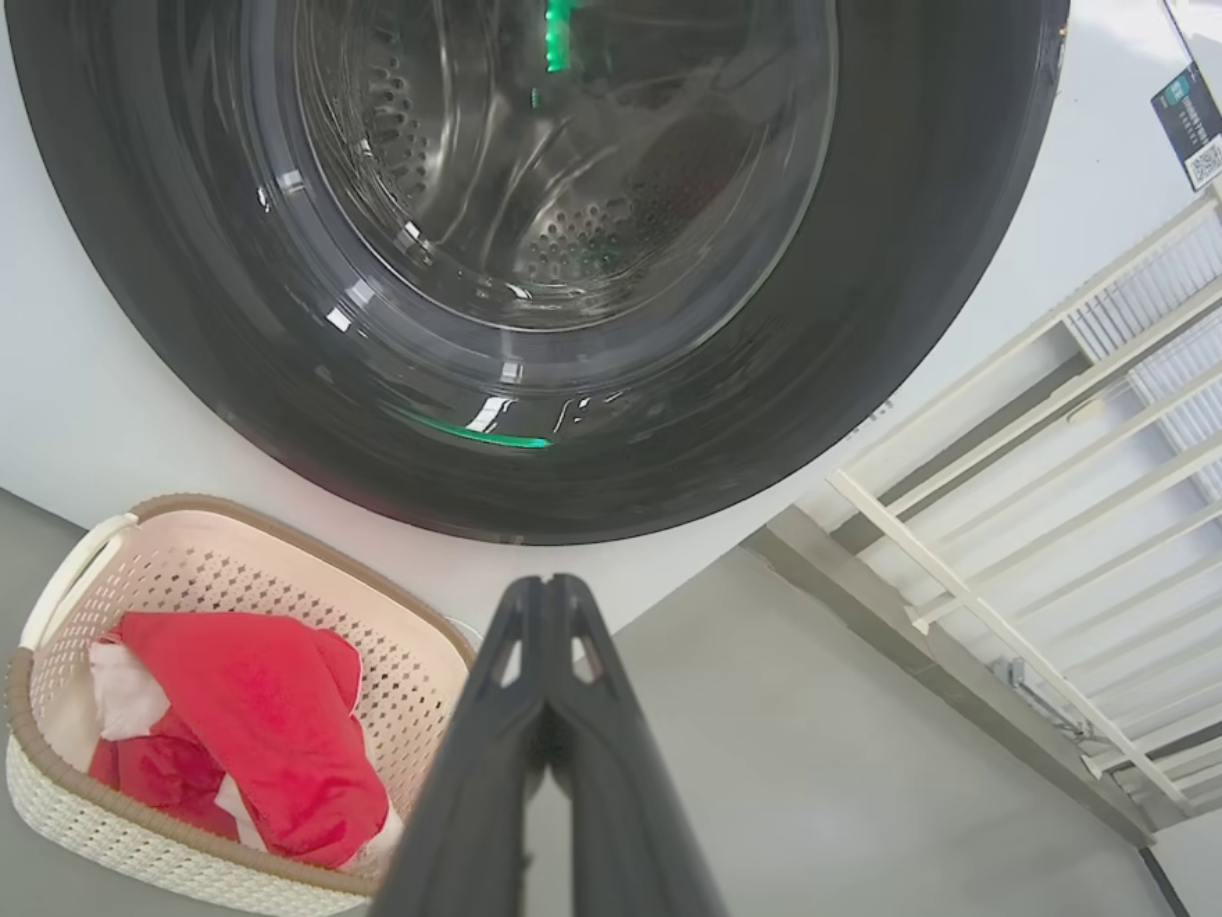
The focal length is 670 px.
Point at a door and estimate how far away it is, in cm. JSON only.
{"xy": [211, 389], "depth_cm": 40.3}
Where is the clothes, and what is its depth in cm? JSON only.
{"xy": [252, 709], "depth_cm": 42.0}
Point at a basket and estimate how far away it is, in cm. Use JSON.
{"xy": [71, 821], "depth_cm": 33.7}
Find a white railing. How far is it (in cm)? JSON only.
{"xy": [1183, 528], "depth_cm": 143.7}
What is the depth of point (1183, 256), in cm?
116.5
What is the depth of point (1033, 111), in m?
0.29
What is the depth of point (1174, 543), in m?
1.50
